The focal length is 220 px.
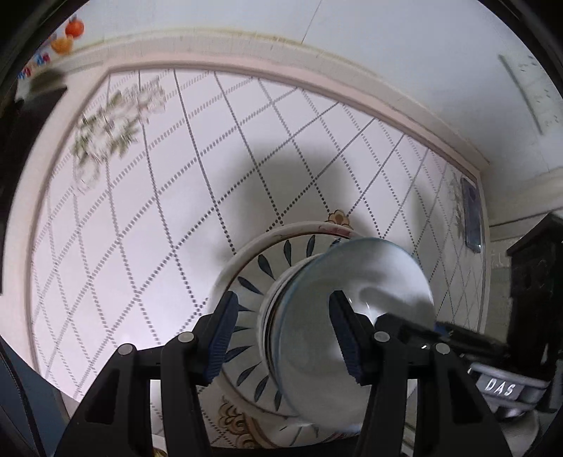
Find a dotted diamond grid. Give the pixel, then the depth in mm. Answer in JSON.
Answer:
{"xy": [176, 211], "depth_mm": 196}

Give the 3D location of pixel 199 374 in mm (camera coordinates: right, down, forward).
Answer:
(-30, 49, 62)

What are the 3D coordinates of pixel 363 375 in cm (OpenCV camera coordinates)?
(3.0, 5.0, 6.4)

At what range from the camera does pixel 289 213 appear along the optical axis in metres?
0.226

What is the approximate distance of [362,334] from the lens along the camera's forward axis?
79mm

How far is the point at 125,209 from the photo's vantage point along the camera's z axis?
0.181 metres

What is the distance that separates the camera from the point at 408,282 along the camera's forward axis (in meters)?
0.122

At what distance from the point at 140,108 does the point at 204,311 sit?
26.6cm

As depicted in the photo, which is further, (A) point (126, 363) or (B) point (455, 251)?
(B) point (455, 251)

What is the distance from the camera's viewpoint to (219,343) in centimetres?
8.1

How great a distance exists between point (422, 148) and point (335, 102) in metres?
0.192

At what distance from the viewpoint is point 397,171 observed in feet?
0.930

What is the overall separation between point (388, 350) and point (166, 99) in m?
0.329

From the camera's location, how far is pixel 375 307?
0.429ft

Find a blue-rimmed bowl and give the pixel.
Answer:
(312, 340)

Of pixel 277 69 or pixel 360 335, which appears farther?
pixel 277 69

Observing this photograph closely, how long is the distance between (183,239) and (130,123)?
0.575ft

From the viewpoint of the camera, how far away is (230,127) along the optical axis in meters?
0.225

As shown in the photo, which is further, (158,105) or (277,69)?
(277,69)
